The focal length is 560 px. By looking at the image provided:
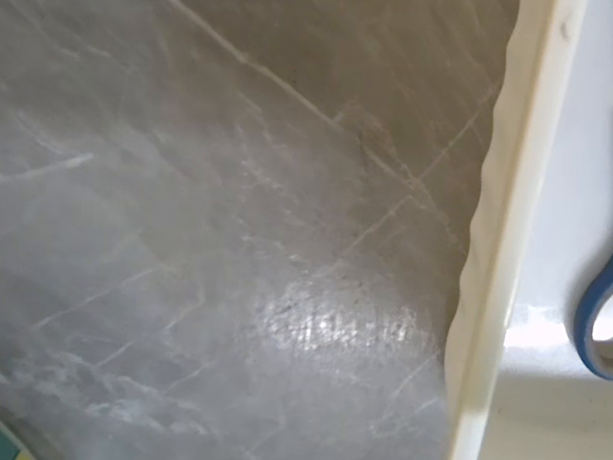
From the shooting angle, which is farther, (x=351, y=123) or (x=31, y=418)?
(x=31, y=418)

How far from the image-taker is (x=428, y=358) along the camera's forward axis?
17.6cm

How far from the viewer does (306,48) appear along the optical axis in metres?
0.149

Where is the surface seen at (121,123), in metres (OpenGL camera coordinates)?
(-0.042, 0.025, -0.159)

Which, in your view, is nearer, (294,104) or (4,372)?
(294,104)

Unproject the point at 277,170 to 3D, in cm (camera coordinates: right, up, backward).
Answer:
(-0.6, 1.5, -16.0)

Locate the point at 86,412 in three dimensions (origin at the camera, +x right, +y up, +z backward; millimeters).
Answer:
(-56, -47, -186)

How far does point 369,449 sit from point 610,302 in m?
0.091

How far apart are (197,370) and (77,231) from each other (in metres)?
0.047

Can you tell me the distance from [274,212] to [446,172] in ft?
0.158

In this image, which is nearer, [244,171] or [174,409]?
[244,171]

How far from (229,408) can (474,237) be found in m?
0.086

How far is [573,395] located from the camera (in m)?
0.177

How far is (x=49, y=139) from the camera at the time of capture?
6.37 inches

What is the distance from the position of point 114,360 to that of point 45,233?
3.7cm

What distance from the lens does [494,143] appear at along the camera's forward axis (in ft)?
0.497

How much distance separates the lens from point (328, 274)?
0.168m

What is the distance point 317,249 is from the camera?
16.6cm

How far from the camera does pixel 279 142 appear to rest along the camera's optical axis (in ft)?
0.516

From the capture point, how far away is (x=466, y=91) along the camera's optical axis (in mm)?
148

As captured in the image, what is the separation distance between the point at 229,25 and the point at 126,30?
0.075ft
